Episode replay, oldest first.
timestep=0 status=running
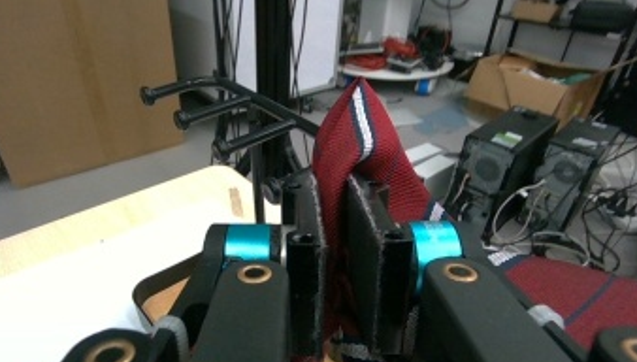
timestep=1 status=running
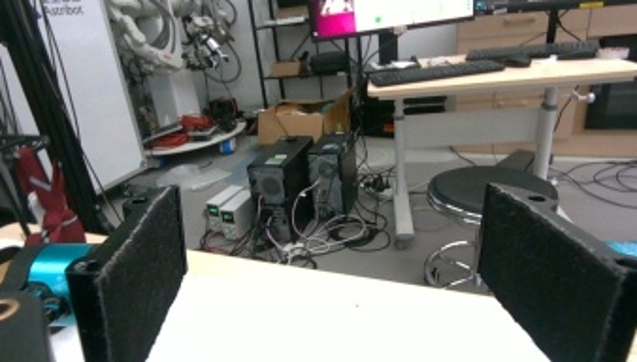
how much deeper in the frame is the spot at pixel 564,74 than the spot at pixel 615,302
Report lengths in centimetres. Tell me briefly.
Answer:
125cm.
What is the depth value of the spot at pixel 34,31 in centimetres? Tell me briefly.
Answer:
Approximately 118cm.
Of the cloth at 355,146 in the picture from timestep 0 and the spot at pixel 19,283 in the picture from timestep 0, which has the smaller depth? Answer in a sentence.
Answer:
The cloth at 355,146 in the picture from timestep 0 is closer.
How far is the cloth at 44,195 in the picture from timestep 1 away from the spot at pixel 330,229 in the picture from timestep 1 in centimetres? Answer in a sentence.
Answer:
I'd say 152cm.
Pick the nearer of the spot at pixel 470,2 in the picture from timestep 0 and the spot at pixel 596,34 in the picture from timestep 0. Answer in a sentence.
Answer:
It's the spot at pixel 596,34 in the picture from timestep 0.
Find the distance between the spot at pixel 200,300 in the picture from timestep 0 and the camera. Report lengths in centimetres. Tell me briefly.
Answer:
Roughly 7cm from the viewpoint.
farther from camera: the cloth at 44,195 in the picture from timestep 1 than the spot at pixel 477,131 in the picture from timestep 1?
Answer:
No.
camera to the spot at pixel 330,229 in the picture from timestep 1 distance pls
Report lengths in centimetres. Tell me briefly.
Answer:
About 185cm from the camera.
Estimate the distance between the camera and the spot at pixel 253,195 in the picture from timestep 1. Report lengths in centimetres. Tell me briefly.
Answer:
Somewhere near 174cm.
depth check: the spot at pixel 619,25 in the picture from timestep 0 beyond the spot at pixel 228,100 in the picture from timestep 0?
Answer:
Yes.
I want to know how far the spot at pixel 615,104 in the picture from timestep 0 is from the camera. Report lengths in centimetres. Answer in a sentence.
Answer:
I'd say 238cm.
